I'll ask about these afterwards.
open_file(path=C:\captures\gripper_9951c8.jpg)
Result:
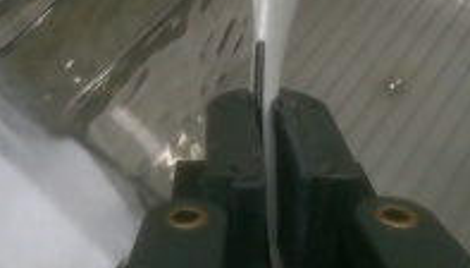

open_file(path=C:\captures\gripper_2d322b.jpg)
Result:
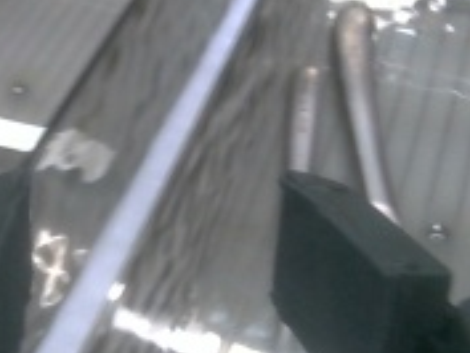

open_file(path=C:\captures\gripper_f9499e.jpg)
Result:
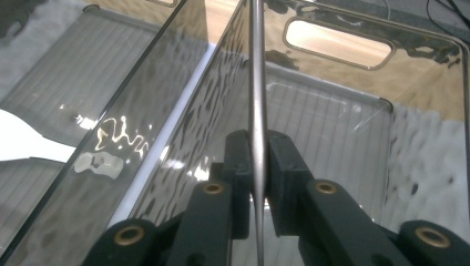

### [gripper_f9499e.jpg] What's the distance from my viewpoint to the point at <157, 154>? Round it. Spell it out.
twenty centimetres

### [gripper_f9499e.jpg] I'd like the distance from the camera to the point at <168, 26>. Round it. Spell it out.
sixteen centimetres

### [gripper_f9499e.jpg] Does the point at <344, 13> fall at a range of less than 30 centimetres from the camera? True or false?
true

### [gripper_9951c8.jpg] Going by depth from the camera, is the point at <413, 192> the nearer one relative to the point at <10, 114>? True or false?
true

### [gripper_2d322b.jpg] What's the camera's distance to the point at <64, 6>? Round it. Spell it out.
thirty centimetres

